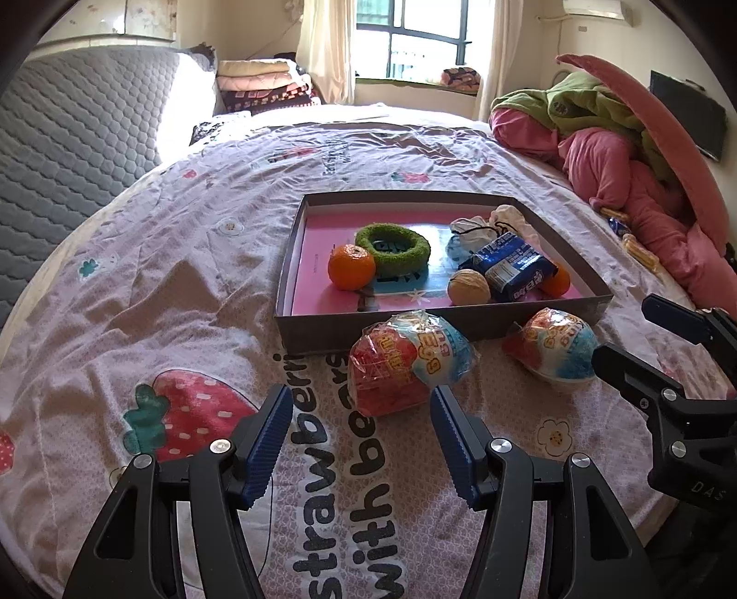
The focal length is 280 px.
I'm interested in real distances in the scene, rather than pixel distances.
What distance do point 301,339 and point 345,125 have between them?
82.6cm

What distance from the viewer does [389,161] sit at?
513 millimetres

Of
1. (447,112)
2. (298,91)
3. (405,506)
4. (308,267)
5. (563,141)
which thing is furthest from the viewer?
(447,112)

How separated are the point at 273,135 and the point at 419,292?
2.440 ft

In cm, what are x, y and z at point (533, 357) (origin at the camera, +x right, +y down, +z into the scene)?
(11.2, 2.7, 16.3)

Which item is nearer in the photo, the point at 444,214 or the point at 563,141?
the point at 444,214

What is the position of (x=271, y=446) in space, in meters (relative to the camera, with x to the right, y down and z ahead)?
(-0.032, 0.045, 0.087)

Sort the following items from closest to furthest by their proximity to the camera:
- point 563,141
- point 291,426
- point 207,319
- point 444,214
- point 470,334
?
point 291,426 < point 470,334 < point 207,319 < point 444,214 < point 563,141

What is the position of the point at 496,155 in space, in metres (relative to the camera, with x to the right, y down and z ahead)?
(0.362, -0.439, 0.626)

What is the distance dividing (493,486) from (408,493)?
0.280 ft

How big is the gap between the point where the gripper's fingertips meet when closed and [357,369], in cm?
1.8

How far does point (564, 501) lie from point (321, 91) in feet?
8.81

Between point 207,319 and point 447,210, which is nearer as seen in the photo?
point 207,319

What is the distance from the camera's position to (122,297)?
0.22 metres

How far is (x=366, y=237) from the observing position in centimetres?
27.2

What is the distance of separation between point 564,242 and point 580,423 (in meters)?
0.21

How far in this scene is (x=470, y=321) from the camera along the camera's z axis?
18.9 centimetres

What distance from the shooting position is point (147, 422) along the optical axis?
0.466 feet

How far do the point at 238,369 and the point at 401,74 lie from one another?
3.69 m

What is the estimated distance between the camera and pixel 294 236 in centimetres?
26.7

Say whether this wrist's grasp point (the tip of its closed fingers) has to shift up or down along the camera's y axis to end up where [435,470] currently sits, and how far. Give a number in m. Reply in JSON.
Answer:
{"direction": "down", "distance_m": 0.053}

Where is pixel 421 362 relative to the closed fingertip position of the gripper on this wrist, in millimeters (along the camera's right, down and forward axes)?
(29, -11, 10)

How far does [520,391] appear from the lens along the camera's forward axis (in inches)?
6.86

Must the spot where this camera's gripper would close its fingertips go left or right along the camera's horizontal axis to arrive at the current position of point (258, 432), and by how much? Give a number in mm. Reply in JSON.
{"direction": "left", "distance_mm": 33}

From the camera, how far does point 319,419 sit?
0.16 meters

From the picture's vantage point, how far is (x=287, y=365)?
0.19 metres

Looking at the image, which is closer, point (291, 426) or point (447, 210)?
point (291, 426)
